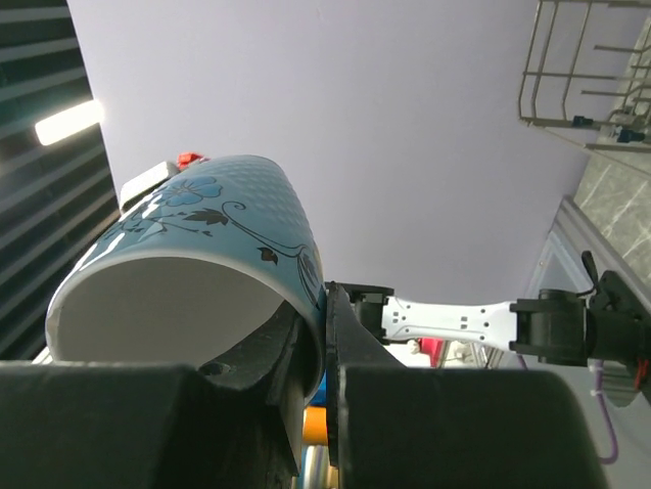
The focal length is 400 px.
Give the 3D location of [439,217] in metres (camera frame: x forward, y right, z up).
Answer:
(0.758, 0.217, 0.051)

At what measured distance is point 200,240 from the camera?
0.11m

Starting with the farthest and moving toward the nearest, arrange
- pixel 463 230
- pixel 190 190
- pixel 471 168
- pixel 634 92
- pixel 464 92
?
pixel 463 230, pixel 471 168, pixel 464 92, pixel 634 92, pixel 190 190

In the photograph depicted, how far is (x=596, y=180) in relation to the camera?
0.61 metres

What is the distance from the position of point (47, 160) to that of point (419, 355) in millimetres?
2499

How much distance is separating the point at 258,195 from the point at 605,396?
0.62m

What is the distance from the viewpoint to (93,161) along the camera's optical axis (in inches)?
115.54

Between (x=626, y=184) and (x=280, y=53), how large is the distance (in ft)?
1.79

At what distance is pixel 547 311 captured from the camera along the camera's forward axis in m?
0.47

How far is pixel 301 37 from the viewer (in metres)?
0.62

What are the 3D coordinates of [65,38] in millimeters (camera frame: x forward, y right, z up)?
(2446, -1583, 1256)

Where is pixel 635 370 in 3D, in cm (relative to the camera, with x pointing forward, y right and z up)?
(47.4, 37.5, -15.3)

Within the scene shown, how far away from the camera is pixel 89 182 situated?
113.66 inches

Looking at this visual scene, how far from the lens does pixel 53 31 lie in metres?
2.37

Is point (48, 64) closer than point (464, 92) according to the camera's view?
No

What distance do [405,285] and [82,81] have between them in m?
2.77

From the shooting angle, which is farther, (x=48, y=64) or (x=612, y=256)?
(x=48, y=64)

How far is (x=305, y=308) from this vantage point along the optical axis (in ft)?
0.37

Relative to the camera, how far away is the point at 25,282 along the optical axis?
2553 millimetres

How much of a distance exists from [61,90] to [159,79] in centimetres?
234.5

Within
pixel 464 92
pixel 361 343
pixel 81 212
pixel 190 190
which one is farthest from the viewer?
pixel 81 212

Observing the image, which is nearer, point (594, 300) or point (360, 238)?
point (594, 300)

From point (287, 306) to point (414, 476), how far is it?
9.0 cm
